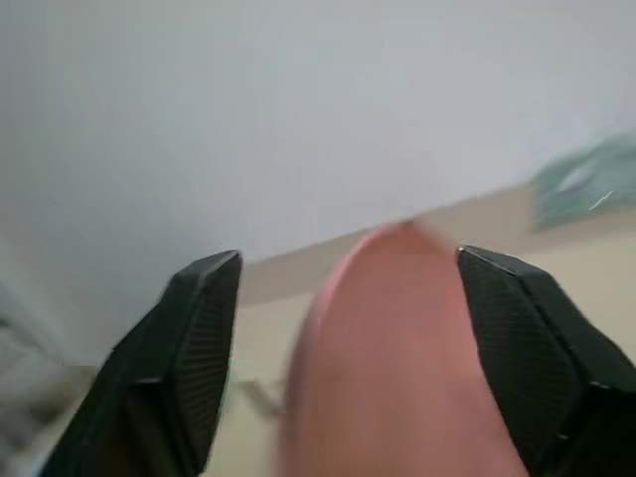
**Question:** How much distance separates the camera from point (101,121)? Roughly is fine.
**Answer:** Approximately 81 centimeters.

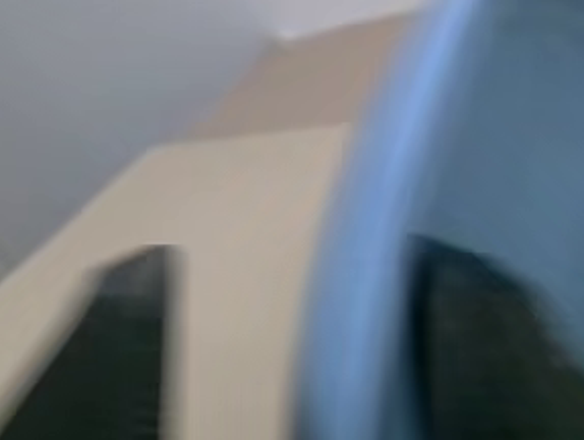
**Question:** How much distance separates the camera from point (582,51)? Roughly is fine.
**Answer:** Approximately 15 centimeters.

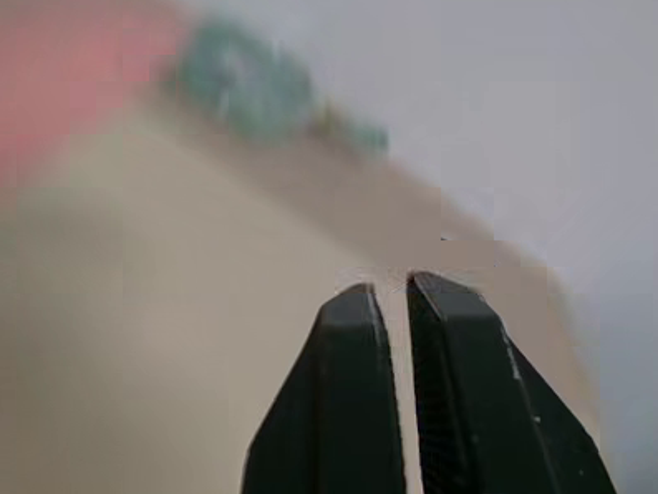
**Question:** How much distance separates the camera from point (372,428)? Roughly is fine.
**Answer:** Approximately 6 centimeters.

